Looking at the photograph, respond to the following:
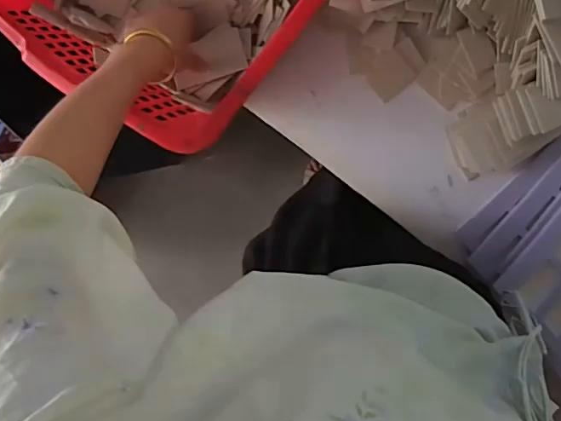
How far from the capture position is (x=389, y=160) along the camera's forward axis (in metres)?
0.626

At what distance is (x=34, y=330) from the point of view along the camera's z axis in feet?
0.785

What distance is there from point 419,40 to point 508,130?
14.5 centimetres

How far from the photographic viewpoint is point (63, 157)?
0.370 metres

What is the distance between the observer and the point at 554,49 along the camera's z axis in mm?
473

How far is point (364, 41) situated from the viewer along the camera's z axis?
1.926 ft

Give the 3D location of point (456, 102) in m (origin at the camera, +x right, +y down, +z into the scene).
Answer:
(0.213, -0.129, 0.597)

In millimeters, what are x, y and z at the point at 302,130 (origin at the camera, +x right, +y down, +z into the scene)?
(27, -97, 632)

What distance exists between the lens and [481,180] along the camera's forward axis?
1.967 ft

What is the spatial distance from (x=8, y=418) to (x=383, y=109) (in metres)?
0.530

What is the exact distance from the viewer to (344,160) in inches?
24.96

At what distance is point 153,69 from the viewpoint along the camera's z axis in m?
0.478

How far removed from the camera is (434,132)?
1.986 ft

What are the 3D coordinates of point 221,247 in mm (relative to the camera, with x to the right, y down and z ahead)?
(-137, 87, 1215)
